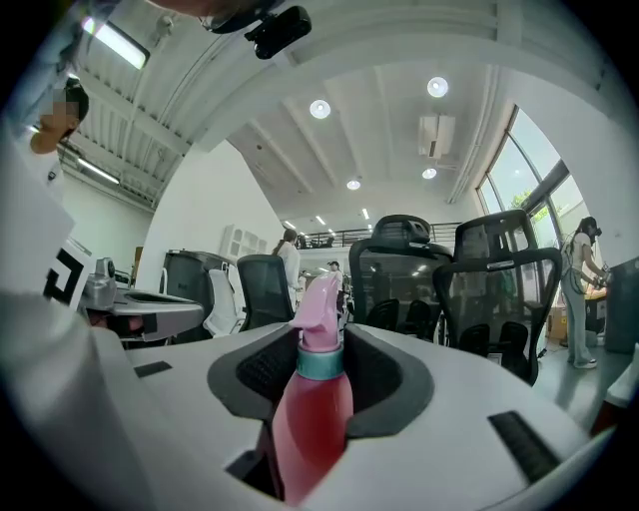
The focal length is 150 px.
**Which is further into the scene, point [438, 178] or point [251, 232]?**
point [438, 178]

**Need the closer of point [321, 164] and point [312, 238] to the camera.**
point [321, 164]

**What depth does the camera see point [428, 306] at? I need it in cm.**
57 cm

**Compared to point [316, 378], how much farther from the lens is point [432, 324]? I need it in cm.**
49 cm

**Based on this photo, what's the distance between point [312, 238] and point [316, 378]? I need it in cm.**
664 cm

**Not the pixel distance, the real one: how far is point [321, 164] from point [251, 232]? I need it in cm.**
366 cm

